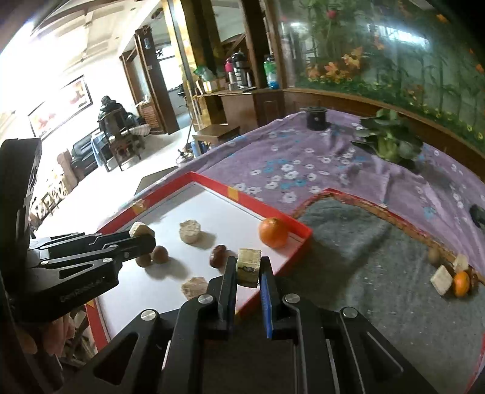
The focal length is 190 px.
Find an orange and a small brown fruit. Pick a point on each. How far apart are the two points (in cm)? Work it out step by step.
Orange: at (273, 232), depth: about 19.6 cm
Small brown fruit: at (218, 256), depth: about 19.9 cm
Gap in the image plane: about 6.5 cm
Depth gap = 19.9 - 19.6 = 0.3 cm
Total distance = sqrt(gap in the image plane^2 + depth gap^2) = sqrt(6.5^2 + 0.3^2) = 6.5 cm
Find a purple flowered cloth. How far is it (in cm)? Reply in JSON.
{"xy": [282, 163], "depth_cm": 36.1}
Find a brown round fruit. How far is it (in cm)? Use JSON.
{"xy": [159, 255], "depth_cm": 20.4}
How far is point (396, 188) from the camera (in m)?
0.25
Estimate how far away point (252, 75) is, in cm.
134.3
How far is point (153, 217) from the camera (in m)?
0.29
